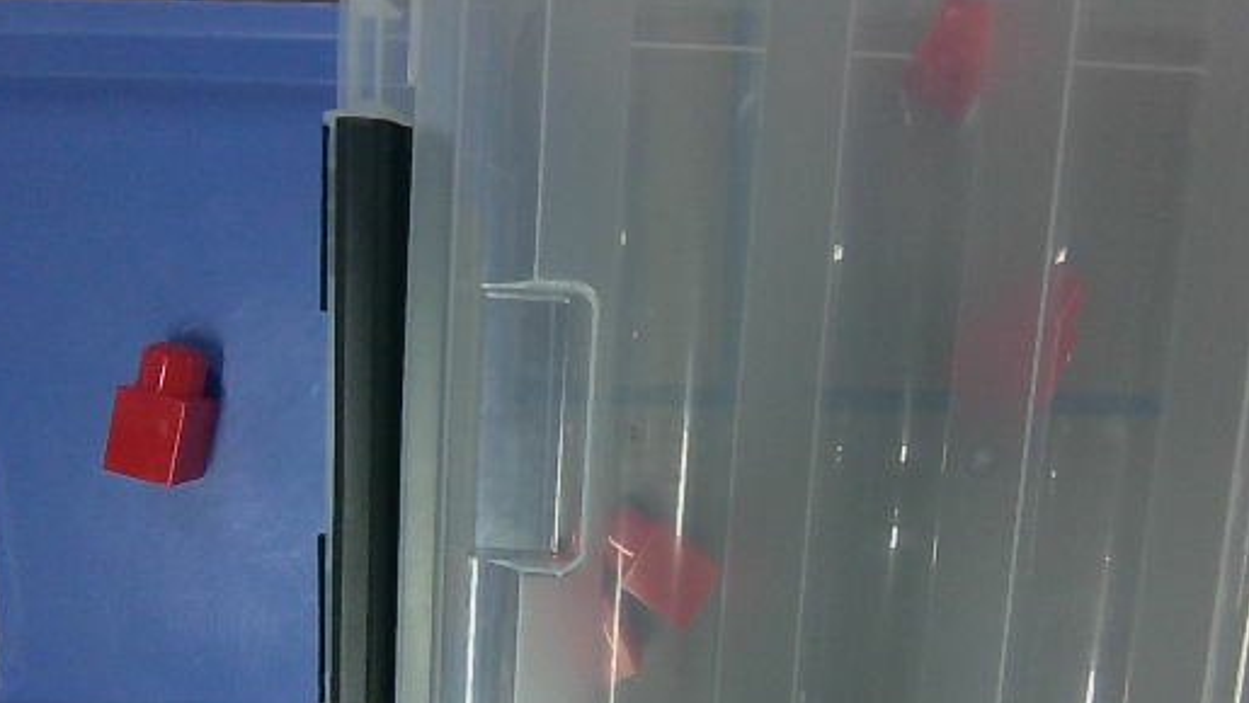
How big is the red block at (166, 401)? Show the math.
Actual size ≈ 6.2 cm
Edges: (150, 482), (179, 344)
Size in the image = √((179 - 150)² + (482 - 344)²) = 141 px
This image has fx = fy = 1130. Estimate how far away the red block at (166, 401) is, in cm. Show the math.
Distance from the camera = focal length × actual size / size in the image = 1130 × 6.2 / 141 = 49.7 cm
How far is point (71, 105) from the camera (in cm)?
48.7
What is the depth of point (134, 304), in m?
0.50
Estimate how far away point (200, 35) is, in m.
0.46
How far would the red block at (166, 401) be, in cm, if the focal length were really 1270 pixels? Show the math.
Distance from the camera = focal length × actual size / size in the image = 1270 × 6.2 / 141 = 55.8 cm
